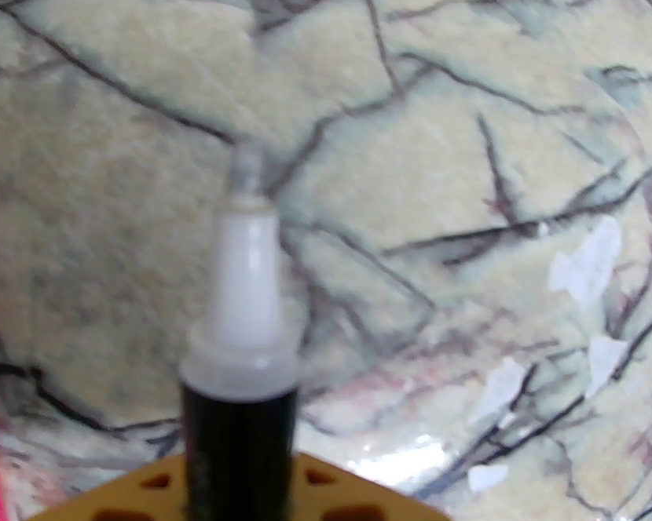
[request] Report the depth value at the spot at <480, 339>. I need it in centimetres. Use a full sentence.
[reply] In camera coordinates, the spot at <480, 339> has a depth of 14.4 centimetres.
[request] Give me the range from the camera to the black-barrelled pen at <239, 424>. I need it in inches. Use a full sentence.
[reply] The black-barrelled pen at <239, 424> appears at a camera distance of 2.2 inches.
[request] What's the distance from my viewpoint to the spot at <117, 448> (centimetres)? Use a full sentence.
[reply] The z-distance from the camera to the spot at <117, 448> is 12.1 centimetres.
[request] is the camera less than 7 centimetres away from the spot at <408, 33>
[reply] no
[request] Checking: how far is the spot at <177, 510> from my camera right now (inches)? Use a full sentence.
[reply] The camera sees the spot at <177, 510> at a depth of 2.7 inches.
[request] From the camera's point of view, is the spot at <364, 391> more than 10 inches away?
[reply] no
